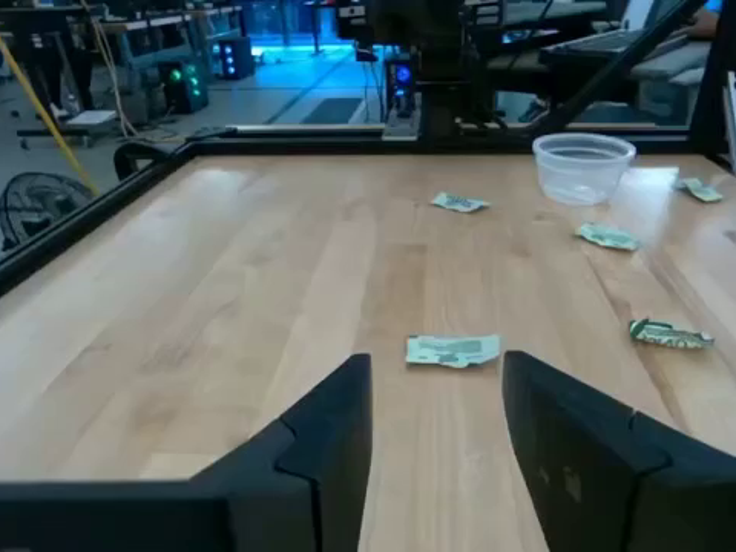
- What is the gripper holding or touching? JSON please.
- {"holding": null, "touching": null}
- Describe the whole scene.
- A dark two-fingered gripper reaches over a light wooden tabletop with a black frame. Several small, crumpled greenish pieces, like wrappers or packets, are scattered on it near a clear plastic tub. Behind the table is a workspace with desks, computers with glowing lights, cables and a fan.
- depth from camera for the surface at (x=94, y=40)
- Approximately 171.7in.
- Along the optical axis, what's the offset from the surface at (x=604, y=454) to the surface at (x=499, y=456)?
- 7.3in more distance.
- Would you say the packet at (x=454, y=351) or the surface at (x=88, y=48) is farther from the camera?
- The surface at (x=88, y=48), I'd say.
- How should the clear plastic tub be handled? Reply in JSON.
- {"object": "clear plastic tub", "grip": "pinch the rim or sides gently", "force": "light", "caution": "thin plastic may flex or tip over"}
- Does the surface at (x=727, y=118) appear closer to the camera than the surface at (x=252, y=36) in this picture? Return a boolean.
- True
